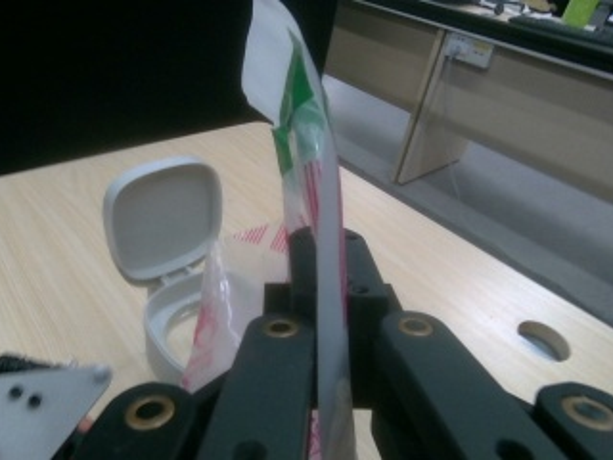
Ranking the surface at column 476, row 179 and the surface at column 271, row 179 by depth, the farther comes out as the surface at column 476, row 179.
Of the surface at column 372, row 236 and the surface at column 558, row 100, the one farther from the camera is the surface at column 558, row 100.
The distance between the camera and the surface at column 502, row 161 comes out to 240 centimeters.
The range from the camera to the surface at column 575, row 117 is 145 centimeters.
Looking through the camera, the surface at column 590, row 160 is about 147 centimeters away.
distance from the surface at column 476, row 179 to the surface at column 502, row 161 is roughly 34 centimeters
